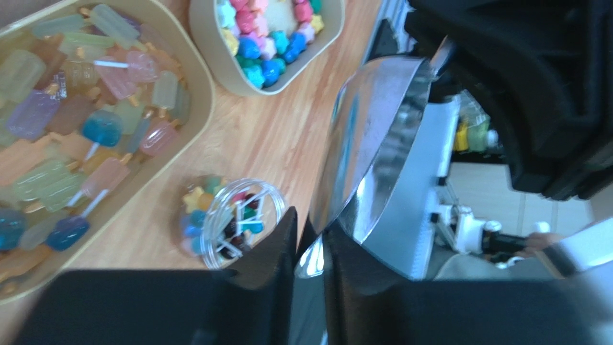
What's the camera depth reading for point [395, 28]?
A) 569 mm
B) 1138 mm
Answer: A
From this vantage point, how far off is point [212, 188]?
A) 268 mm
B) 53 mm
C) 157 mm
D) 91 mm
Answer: A
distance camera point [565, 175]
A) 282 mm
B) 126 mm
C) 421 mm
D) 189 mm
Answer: B
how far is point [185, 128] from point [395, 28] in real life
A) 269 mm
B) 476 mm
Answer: B
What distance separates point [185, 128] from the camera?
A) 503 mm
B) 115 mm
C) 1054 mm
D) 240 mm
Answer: D
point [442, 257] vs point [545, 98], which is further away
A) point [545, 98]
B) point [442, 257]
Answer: B
